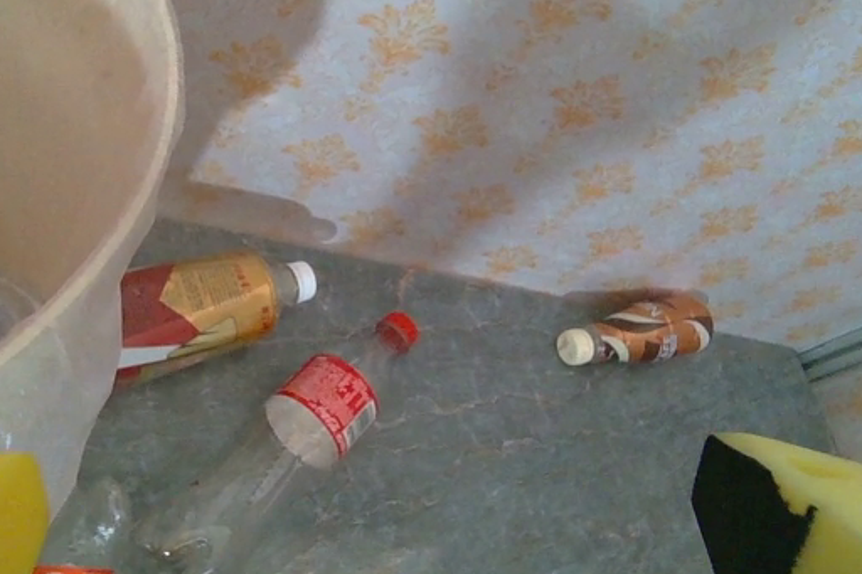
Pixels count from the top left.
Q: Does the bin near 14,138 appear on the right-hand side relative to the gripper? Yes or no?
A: No
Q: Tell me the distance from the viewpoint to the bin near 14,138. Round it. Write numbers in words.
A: Thirty-one centimetres
